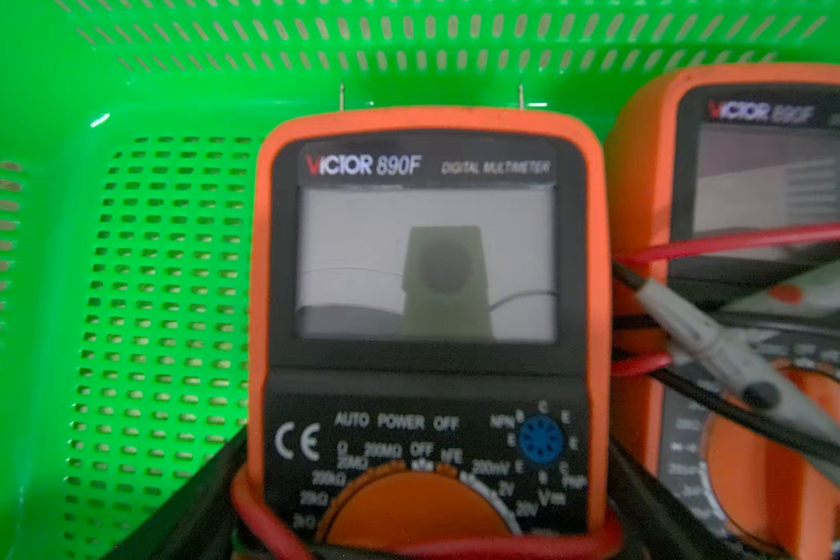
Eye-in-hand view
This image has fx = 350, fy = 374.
Say the depth of the orange multimeter at (381, 290).
Answer:
6.6 cm
For the next grasp on the green basket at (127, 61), shift left or shift right?
Answer:
left
Is the orange multimeter at (381, 290) left or right of the gripper, and by how much?
Answer:
left by 0.8 cm
Vertically, in the tool's frame, how far is it from the tool tip's line to the orange multimeter at (381, 290)?
Answer:
up by 5.2 cm
For the hand to aim right at the green basket, up or down according to its camera?
Answer:
up
Along the approach direction, how far is the green basket past the fingertips?
Answer:
8.7 cm
